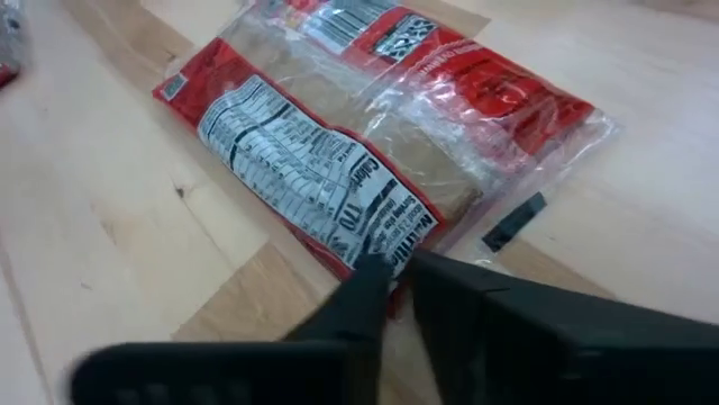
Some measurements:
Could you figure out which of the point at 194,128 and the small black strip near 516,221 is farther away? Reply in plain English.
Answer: Comparing the point at 194,128 with the small black strip near 516,221, the object at greater depth is the point at 194,128.
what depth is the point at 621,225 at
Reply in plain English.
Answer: The distance from the camera to the point at 621,225 is 9.2 cm.
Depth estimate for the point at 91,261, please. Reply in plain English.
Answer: The point at 91,261 has a depth from the camera of 12.3 cm.
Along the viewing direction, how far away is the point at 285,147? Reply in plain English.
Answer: The point at 285,147 lies at roughly 11.2 cm from the camera.
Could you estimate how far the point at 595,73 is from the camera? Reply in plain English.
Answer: From where the picture was taken, the point at 595,73 is about 11.0 cm away.
